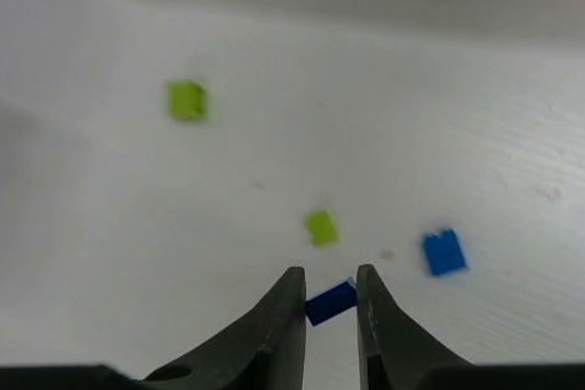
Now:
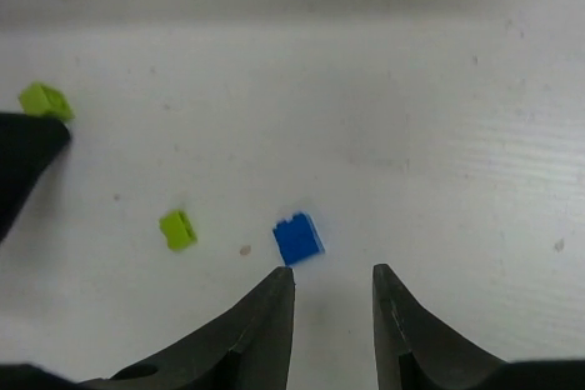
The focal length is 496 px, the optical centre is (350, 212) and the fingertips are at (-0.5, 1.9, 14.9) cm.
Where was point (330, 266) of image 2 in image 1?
[475, 283]
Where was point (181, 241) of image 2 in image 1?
[327, 240]
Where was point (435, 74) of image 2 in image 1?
out of view
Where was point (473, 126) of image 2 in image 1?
out of view
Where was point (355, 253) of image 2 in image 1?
[499, 273]
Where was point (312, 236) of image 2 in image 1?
[460, 251]
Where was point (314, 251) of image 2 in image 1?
[460, 266]
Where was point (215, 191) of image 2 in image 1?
[361, 195]
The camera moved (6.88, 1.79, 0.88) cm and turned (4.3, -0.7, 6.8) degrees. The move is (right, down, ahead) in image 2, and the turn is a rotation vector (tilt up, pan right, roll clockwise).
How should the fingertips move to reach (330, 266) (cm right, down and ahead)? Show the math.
In image 1: (475, 283)
Lens distortion: small
Corrected for the turn = (475, 283) rotated by (-4.3, 0.7, -6.8) degrees = (493, 306)
Disparity in x = 493 - 330 = 163 px
Pixels from centre = 493 - 350 = 143 px
Depth = (focal length * move right - pixels from centre * move ahead) / disparity = (496 * 6.88 - 143 * 0.88) / 163 = (3412.48 - 125.84) / 163 = 3286.64 / 163 = 20.2 cm
Right of the camera = (x - centre x) * depth / focal length = (330 - 350) * 20.2 / 496 = -0.8 cm
Down from the camera = (y - centre y) * depth / focal length = (266 - 212) * 20.2 / 496 = 2.2 cm
Offset = (right, down, depth) - fingertips = (-0.8, 2.2, 20.2) - (-0.5, 1.9, 14.9) = (-0.3, 0.3, 5.3) cm
Would closing now pinch that exact spot? no
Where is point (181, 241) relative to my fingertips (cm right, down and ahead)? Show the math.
In image 1: (327, 240)
Lens distortion: small
Corrected for the turn = (327, 240) rotated by (-4.3, 0.7, -6.8) degrees = (339, 280)
Disparity in x = 339 - 181 = 158 px
Pixels from centre = 339 - 350 = -11 px
Depth = (focal length * move right - pixels from centre * move ahead) / disparity = (496 * 6.88 - (-11) * 0.88) / 158 = (3412.48 - (-9.68)) / 158 = 3422.16 / 158 = 21.7 cm
Right of the camera = (x - centre x) * depth / focal length = (181 - 350) * 21.7 / 496 = -7.4 cm
Down from the camera = (y - centre y) * depth / focal length = (241 - 212) * 21.7 / 496 = 1.3 cm
Offset = (right, down, depth) - fingertips = (-7.4, 1.3, 21.7) - (-0.5, 1.9, 14.9) = (-6.9, -0.6, 6.8) cm
Would closing now pinch that exact spot? no
